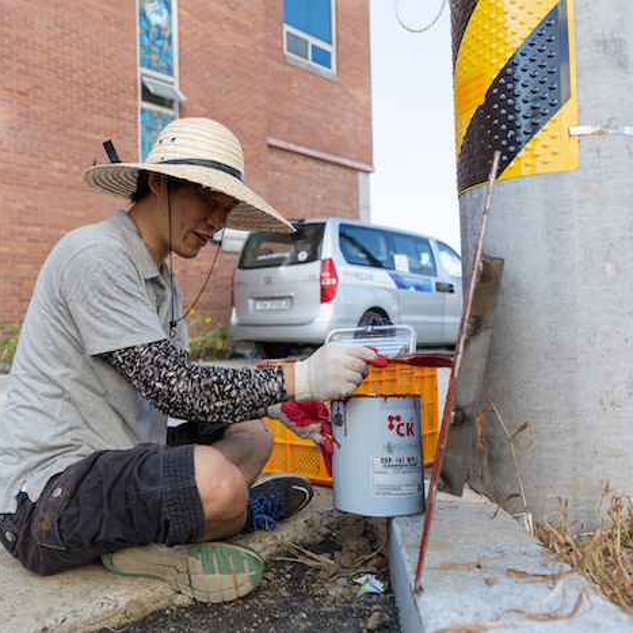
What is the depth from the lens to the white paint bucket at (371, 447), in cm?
190.3
